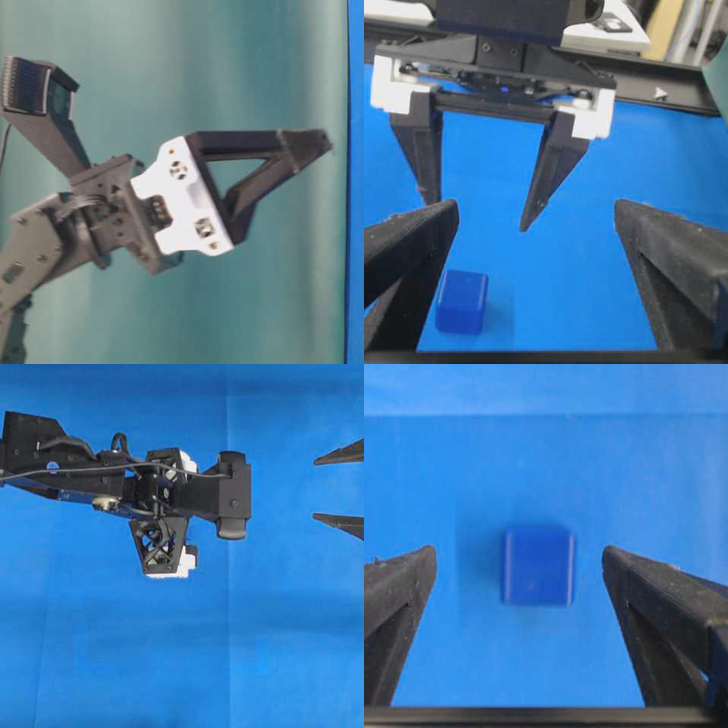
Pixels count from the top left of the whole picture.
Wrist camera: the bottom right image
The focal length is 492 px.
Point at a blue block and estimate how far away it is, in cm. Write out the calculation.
Position in the image: (538, 566)
Edges: (500, 564), (574, 566)
Apparent span = sqrt((574 - 500)**2 + (566 - 564)**2) = 74 px
True span ~ 4.0 cm
Depth = focal length * true span / apparent span = 492 * 4.0 / 74 = 26.6 cm
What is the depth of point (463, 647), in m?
0.307
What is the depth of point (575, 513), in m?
0.299
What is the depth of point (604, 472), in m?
0.297
